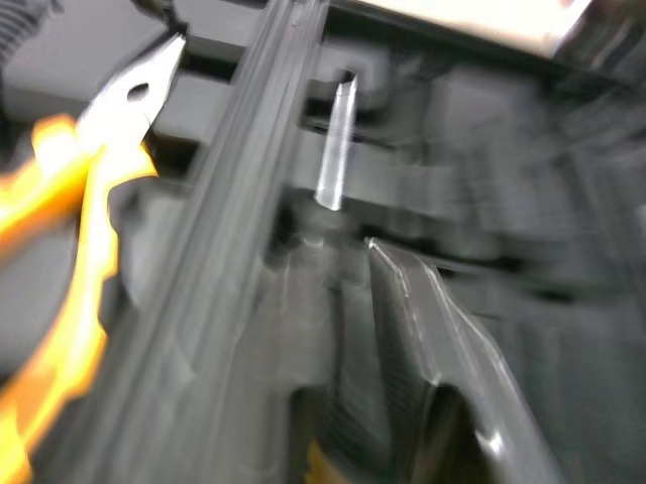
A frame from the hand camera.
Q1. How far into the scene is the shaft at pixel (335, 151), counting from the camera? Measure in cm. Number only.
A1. 13.4

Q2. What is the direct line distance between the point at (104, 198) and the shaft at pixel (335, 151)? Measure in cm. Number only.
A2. 7.1

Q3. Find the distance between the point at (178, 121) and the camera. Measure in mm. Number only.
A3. 126

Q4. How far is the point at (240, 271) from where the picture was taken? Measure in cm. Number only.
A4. 10.0

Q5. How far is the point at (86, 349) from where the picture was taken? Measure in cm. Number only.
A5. 9.0

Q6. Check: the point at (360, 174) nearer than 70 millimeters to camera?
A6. No

